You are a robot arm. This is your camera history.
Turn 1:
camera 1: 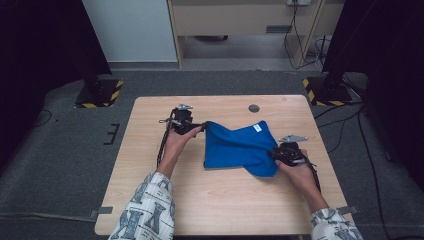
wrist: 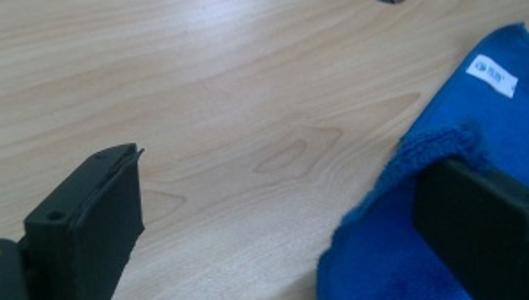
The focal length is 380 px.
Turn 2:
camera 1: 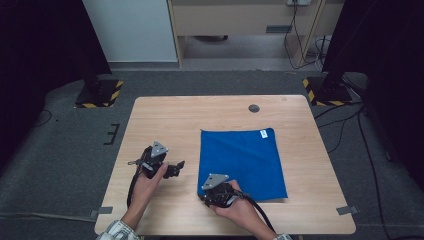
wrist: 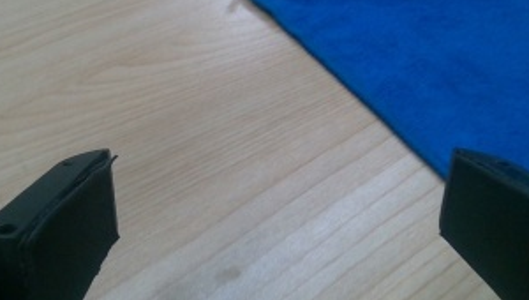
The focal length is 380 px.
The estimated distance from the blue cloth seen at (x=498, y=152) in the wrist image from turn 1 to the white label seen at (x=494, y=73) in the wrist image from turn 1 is 71 millimeters.
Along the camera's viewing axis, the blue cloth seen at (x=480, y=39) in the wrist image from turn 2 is 218 millimeters out.
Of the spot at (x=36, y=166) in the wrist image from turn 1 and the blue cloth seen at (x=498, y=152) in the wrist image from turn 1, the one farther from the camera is the blue cloth seen at (x=498, y=152) in the wrist image from turn 1.
